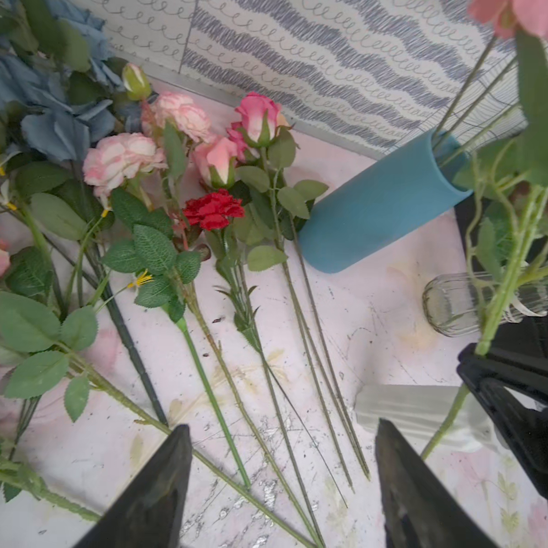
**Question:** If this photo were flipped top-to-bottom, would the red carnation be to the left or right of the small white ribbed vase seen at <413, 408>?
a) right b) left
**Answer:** b)

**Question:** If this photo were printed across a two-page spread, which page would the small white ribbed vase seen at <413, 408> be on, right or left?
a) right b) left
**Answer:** a)

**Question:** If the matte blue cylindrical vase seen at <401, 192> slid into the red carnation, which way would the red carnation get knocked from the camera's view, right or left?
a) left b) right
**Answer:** a)

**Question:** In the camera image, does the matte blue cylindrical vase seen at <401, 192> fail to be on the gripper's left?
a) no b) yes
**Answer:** b)

